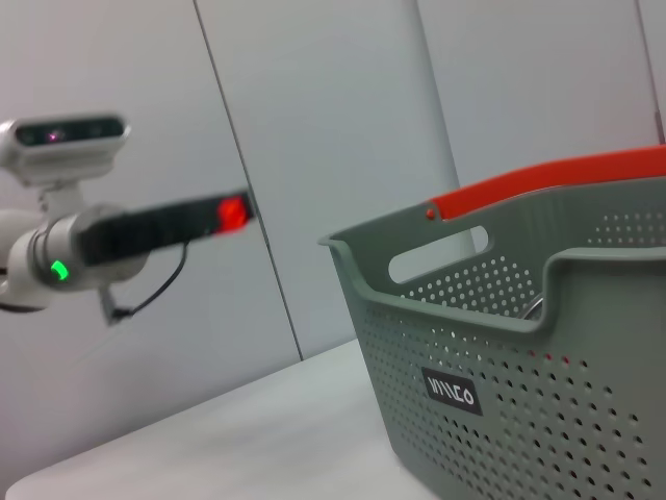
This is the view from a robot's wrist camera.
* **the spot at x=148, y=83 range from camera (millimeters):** 787
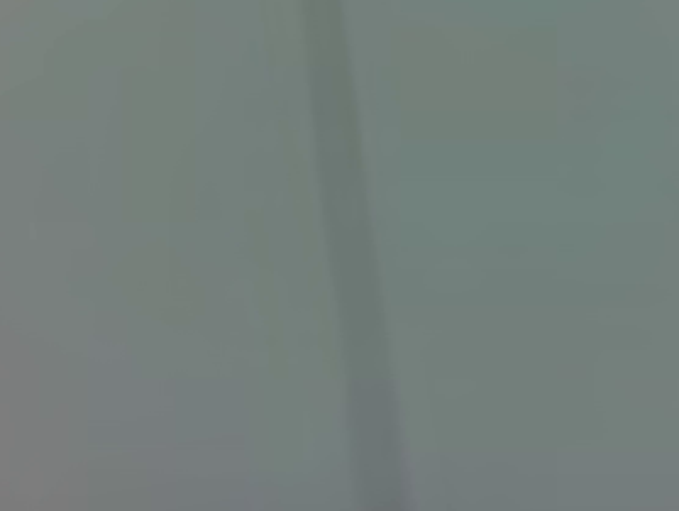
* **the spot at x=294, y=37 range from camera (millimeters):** 553
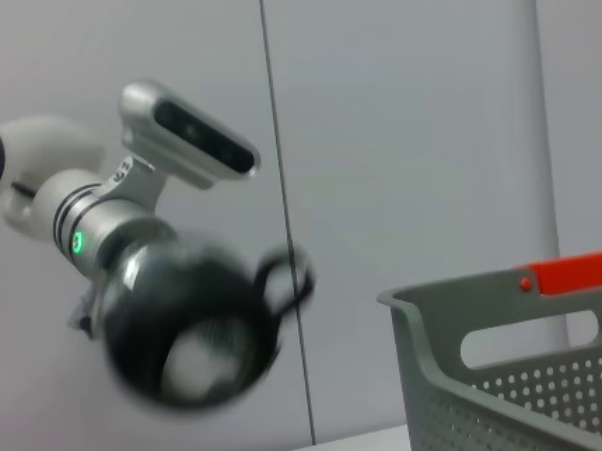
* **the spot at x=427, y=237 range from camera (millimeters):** 914
